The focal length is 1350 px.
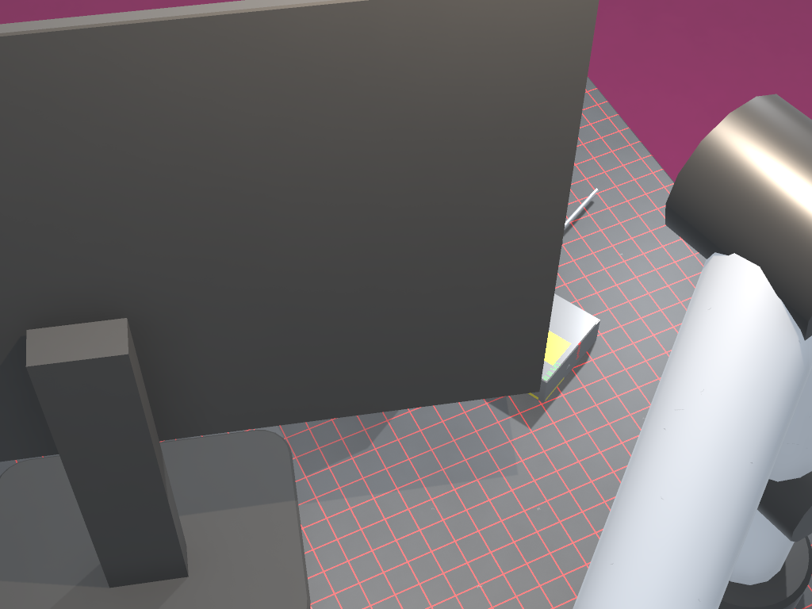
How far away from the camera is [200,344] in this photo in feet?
2.569

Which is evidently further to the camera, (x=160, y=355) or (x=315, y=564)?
(x=315, y=564)

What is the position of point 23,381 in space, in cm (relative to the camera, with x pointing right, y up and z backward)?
(-22.2, -4.4, -78.4)

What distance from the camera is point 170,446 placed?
101.5 cm

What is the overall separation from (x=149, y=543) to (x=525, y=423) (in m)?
0.305

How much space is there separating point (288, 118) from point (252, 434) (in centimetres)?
41.9

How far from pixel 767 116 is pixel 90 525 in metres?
0.519

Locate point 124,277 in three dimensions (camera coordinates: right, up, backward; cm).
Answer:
(-15.1, 1.5, -72.5)

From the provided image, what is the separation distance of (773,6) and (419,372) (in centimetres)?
187.3

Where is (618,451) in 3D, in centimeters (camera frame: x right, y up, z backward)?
(16.1, -11.2, -102.6)

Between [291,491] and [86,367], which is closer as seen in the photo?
[86,367]

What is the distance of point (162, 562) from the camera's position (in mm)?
927

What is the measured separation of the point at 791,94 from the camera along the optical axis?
7.697ft

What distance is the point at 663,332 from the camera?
109.5 cm

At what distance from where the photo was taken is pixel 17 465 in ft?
3.293

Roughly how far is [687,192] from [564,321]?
0.495 meters

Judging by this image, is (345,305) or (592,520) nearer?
(345,305)

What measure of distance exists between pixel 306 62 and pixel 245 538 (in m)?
0.448

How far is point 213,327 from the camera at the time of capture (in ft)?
2.534

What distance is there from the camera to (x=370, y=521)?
98.8 cm

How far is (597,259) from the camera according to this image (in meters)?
1.141
